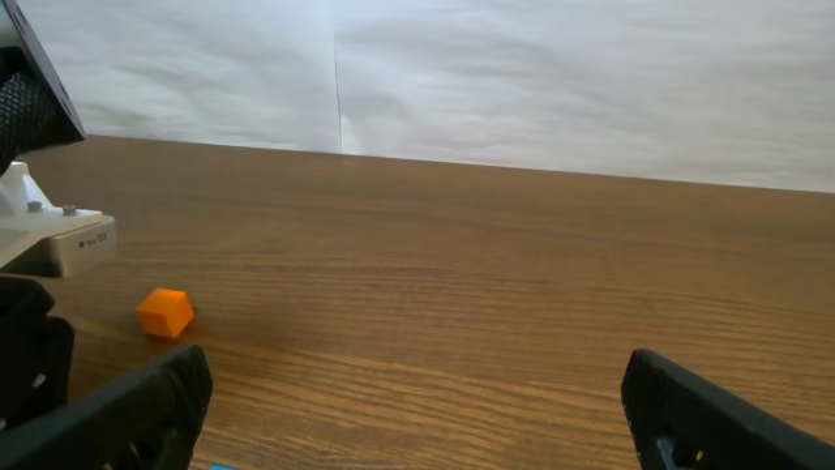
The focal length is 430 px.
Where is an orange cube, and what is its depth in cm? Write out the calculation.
Position in the image: (163, 311)
Edge pixels: (147, 332), (183, 291)
Span in pixels = √((183 − 147)² + (332 − 291)²) = 55 px
Real span ≈ 4.3 cm
Depth = focal length × real span ÷ span in pixels = 430 × 4.3 ÷ 55 = 33.6 cm
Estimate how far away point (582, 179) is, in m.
0.600
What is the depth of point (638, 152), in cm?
58.9
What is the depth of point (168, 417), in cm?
8.4
